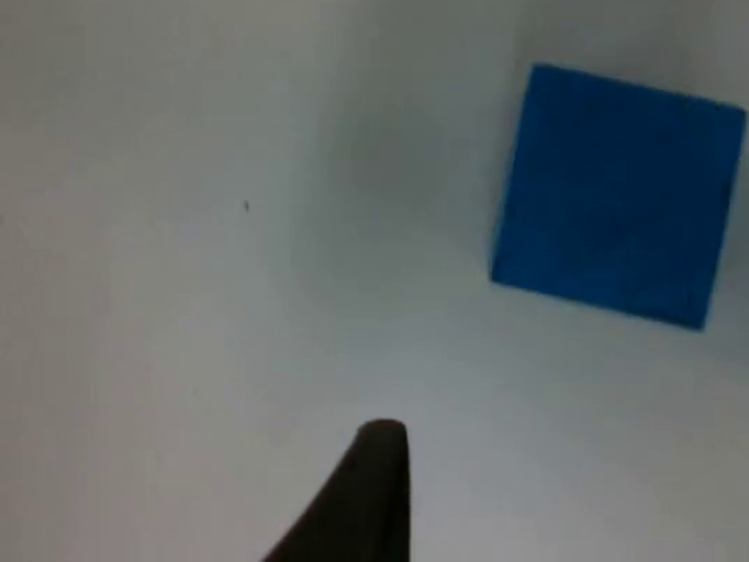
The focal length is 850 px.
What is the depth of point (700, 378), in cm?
23.8
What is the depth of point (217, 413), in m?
0.24
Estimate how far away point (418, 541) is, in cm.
24.2
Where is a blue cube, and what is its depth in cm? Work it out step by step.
Pixel: (619, 190)
Edge pixels: (594, 304), (642, 87)
Apparent size = √((642 - 594)² + (304 - 87)²) = 222 px
Real size ≈ 4.9 cm
Distance from the camera = focal length × real size / apparent size = 850 × 4.9 / 222 = 18.8 cm
